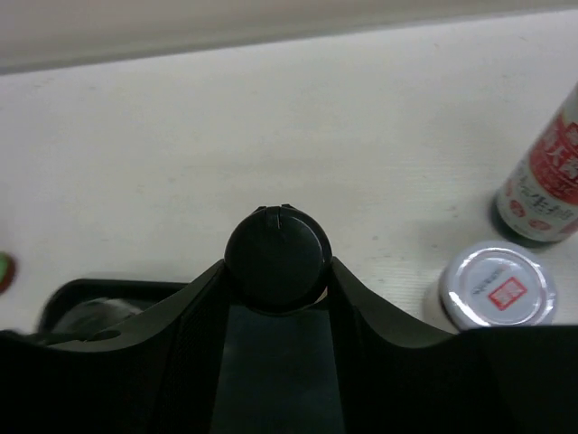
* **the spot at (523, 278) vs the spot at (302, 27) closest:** The spot at (523, 278)
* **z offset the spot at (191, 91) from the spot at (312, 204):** 0.095 m
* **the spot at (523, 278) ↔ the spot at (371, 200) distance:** 0.162 m
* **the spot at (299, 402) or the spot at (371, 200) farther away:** The spot at (371, 200)
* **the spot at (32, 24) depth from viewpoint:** 0.512 m
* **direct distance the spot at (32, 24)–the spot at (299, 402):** 0.621 m
